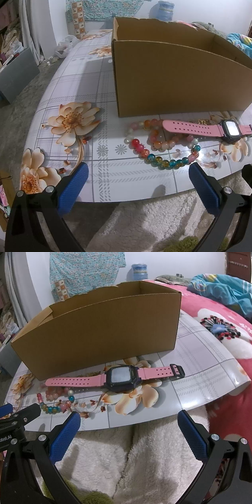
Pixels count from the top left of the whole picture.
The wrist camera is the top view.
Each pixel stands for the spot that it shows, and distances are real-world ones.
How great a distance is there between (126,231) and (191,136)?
18.1 cm

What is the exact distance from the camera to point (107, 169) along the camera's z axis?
0.524 ft

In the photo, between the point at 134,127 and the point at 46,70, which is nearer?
the point at 134,127

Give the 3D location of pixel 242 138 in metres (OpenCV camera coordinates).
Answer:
(0.253, 0.024, 0.175)

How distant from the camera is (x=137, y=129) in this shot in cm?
19.3

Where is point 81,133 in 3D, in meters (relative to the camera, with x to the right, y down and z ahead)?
(-0.072, 0.012, 0.186)

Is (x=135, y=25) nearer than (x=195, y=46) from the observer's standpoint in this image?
Yes

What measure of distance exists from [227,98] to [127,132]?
8.45 inches

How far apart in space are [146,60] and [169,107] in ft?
0.337

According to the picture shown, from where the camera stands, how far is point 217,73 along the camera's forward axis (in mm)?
135

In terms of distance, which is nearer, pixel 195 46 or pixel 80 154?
pixel 80 154

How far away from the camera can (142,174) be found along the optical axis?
155 millimetres

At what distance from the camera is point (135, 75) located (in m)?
0.136

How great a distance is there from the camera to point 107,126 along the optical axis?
196 mm

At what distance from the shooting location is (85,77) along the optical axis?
0.886 ft

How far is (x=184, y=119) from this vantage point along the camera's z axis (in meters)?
0.202

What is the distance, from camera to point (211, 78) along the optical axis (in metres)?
0.145

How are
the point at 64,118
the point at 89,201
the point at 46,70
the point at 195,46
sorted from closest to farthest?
the point at 89,201, the point at 64,118, the point at 195,46, the point at 46,70

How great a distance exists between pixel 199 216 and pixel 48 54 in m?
2.161

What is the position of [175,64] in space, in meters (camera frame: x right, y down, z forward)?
(0.058, -0.075, 0.126)

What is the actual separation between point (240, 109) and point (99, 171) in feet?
1.184

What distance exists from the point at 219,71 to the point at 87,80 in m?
0.267

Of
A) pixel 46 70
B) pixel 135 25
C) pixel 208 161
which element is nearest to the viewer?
pixel 208 161
